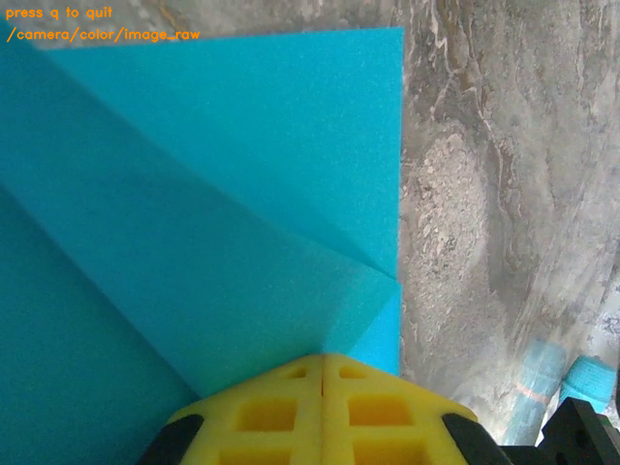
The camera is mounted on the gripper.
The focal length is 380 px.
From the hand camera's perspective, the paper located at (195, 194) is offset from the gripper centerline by 2.0 inches up.
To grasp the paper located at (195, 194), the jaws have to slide left.
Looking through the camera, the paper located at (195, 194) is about 2.3 inches away.
